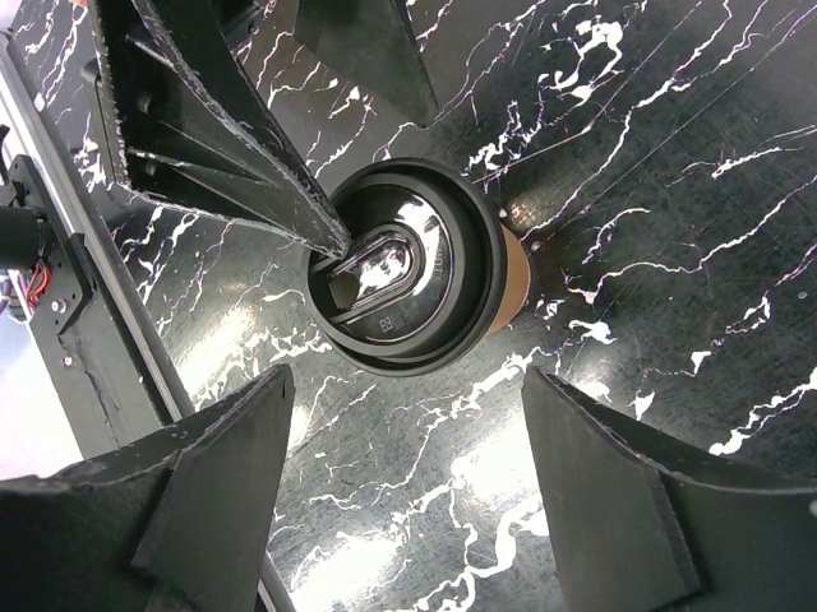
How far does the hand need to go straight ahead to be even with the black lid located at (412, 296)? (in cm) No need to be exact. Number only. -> 5
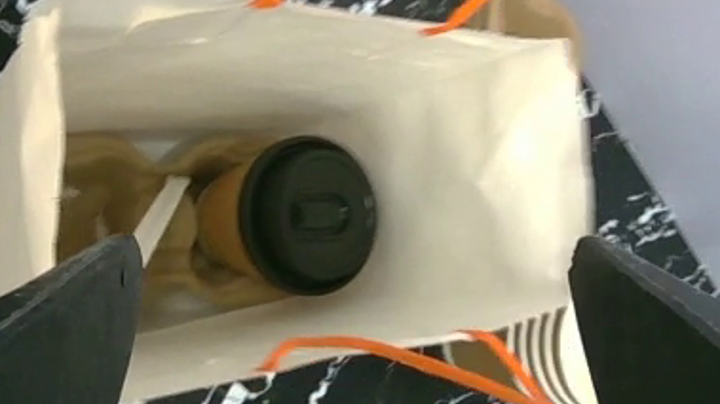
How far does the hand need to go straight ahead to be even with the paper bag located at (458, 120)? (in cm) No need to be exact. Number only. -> 17
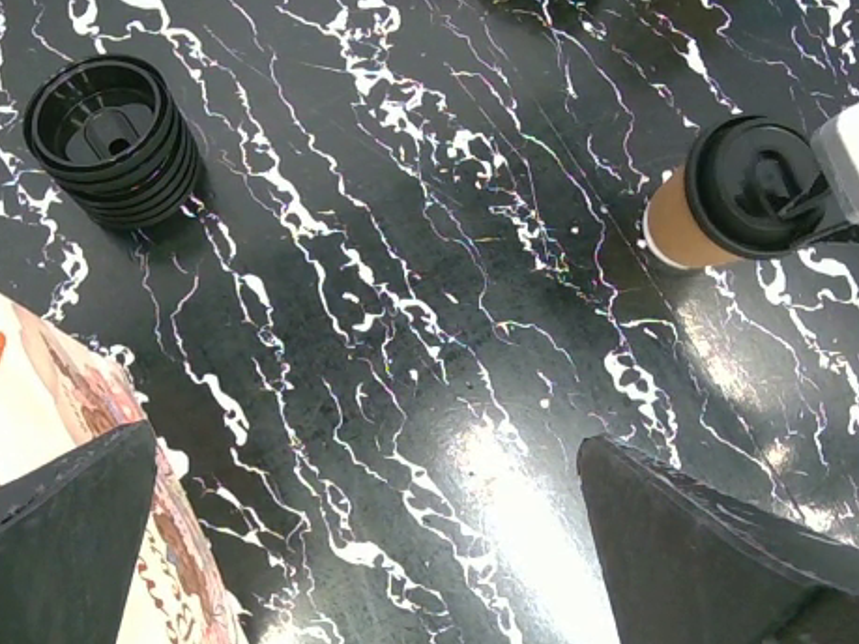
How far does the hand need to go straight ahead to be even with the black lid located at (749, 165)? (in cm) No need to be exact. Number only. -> 27
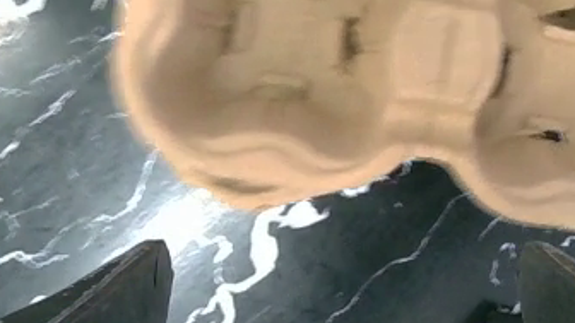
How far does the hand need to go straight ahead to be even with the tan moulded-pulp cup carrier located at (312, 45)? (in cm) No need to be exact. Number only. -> 12
